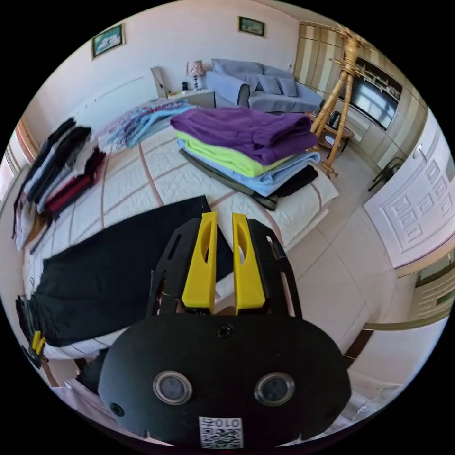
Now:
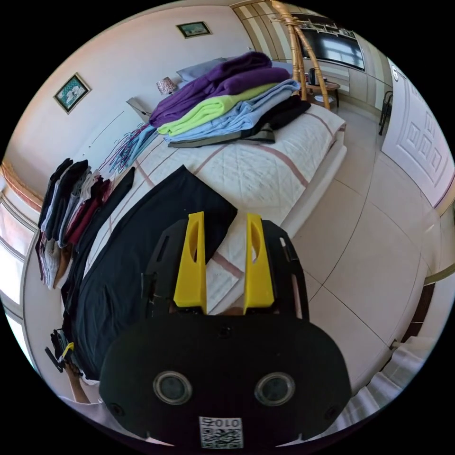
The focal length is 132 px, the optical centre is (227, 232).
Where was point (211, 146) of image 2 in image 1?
[223, 185]
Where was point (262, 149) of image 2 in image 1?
[263, 214]
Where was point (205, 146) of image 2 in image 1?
[218, 182]
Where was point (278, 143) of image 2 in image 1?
[277, 213]
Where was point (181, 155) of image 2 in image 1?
[192, 176]
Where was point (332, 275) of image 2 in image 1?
hidden
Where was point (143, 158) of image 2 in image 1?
[149, 149]
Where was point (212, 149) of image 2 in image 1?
[223, 189]
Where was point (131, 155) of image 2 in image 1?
[136, 135]
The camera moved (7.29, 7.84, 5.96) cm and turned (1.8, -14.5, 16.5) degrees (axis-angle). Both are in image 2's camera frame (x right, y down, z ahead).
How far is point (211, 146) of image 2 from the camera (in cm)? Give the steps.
Same point in image 1: (223, 185)
Lens distortion: too large to triangulate
Depth ≈ 25.7 cm
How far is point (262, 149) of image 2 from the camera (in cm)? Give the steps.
Same point in image 1: (263, 214)
Lens distortion: too large to triangulate
Depth ≈ 19.5 cm
